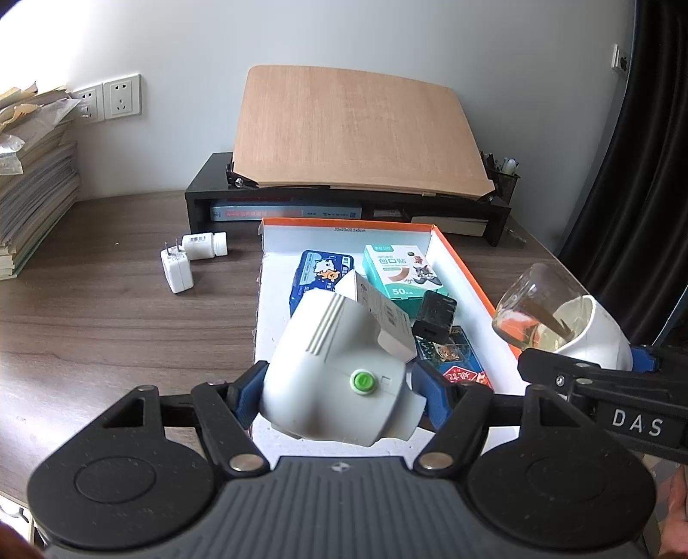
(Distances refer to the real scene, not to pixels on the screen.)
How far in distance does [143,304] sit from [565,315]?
1.216ft

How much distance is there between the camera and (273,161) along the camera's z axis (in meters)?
0.383

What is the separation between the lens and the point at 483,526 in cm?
4.0

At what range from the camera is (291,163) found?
0.375 metres

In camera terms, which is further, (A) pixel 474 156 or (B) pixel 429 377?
(A) pixel 474 156

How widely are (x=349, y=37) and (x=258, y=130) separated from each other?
25.4 centimetres

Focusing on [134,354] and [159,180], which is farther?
[159,180]

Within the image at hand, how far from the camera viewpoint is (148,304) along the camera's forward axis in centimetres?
30.3

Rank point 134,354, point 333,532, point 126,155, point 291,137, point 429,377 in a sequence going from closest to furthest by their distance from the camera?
point 333,532, point 429,377, point 134,354, point 291,137, point 126,155

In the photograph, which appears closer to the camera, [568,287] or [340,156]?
[568,287]

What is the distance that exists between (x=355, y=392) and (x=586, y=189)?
945 mm

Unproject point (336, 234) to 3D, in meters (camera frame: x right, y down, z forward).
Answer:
(-0.008, -0.073, 0.393)

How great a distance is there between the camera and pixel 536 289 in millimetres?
136

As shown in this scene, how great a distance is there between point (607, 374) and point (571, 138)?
0.803m

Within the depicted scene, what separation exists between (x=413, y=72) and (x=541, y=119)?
334 mm

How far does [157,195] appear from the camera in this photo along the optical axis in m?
0.512

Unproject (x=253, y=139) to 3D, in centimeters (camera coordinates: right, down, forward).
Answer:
(-12.2, -21.1, 39.0)

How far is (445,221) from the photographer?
47.8cm

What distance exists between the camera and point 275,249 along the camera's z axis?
39.2cm

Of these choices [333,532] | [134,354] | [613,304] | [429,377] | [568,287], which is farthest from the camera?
[613,304]

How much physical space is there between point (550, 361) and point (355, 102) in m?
0.461

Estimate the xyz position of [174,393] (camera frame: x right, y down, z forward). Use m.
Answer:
(-0.140, 0.082, 0.231)

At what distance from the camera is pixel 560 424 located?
72 millimetres
